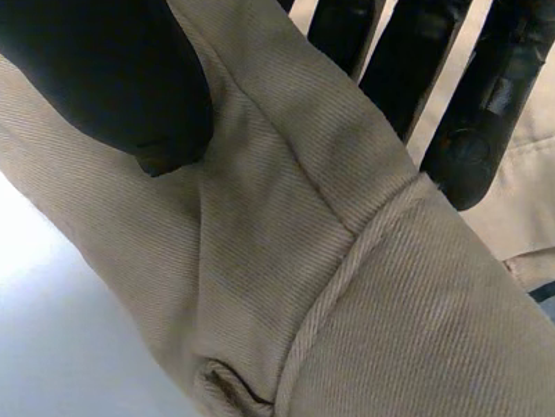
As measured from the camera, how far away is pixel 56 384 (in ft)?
0.450

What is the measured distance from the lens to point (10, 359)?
135 millimetres

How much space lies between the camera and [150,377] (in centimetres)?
14.5

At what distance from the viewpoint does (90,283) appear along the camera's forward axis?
14.9 centimetres

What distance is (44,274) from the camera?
14.6cm

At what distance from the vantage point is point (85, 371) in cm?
14.1

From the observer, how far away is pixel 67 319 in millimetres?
144
